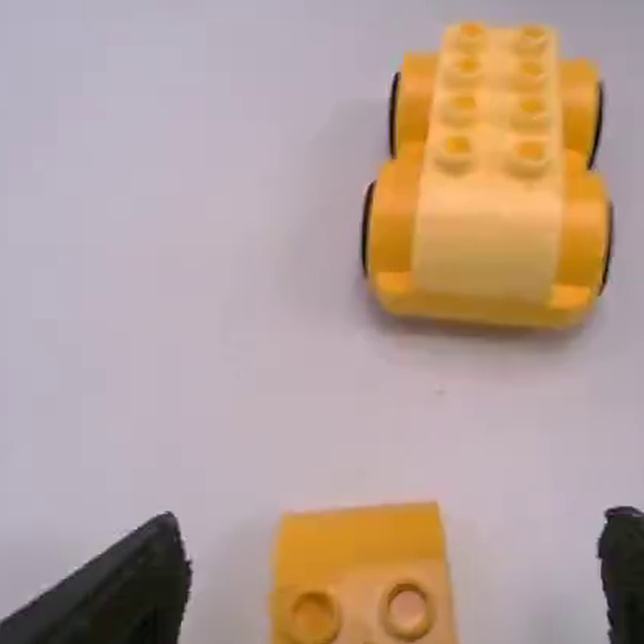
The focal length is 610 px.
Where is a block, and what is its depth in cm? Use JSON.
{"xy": [366, 615], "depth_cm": 10.4}
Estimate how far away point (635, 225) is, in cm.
18.1
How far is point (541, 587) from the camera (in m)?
0.126
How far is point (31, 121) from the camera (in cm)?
22.1
